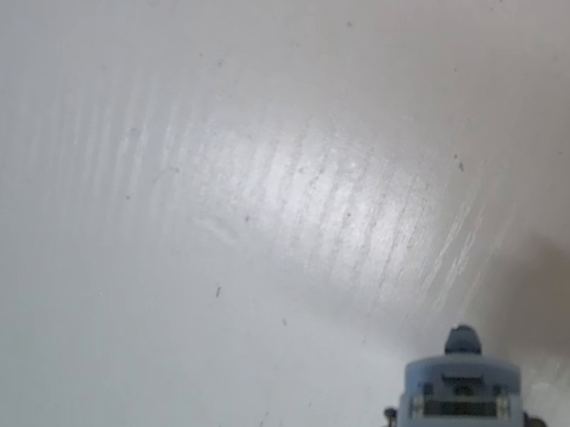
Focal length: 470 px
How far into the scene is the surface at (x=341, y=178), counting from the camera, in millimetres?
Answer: The surface at (x=341, y=178) sits about 121 millimetres away.
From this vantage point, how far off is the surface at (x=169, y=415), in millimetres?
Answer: Looks like 166 millimetres.
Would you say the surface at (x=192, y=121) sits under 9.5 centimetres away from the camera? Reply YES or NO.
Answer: NO
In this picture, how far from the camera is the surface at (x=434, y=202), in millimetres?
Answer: That's 112 millimetres.
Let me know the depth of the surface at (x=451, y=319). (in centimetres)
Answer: Its depth is about 11.8 centimetres.
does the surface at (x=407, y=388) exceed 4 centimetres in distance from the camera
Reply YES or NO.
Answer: YES
